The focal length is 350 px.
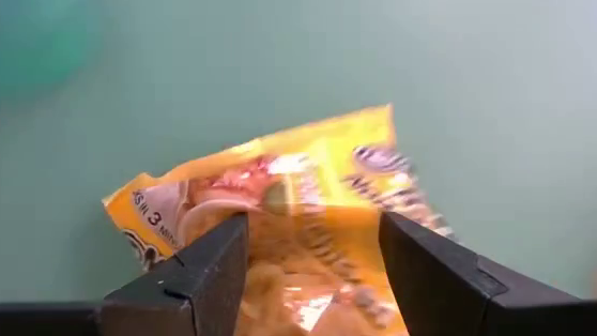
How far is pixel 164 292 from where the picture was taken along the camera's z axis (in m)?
0.061

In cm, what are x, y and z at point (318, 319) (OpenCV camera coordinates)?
(0.7, 5.1, 11.7)

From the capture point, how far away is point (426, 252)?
0.082 meters

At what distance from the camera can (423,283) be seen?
0.274 feet

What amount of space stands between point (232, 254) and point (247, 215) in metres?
0.022

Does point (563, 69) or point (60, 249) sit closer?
point (60, 249)

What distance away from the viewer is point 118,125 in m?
0.140

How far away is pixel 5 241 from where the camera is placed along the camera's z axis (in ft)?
0.407

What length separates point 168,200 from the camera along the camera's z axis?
0.113 metres

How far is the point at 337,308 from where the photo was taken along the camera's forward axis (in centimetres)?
11.8

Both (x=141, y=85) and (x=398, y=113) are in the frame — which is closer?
(x=141, y=85)

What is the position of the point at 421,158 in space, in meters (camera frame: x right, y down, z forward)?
(0.060, -0.004, 0.175)

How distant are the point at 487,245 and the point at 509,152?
0.052 m

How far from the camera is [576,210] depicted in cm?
19.7

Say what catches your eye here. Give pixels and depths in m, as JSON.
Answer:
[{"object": "yellow Maruchan noodle packet", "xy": [292, 222], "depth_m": 0.109}]

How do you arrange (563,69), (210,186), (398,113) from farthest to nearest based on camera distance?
(563,69) > (398,113) > (210,186)

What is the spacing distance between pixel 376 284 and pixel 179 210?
69 millimetres

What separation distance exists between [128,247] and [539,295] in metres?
0.131
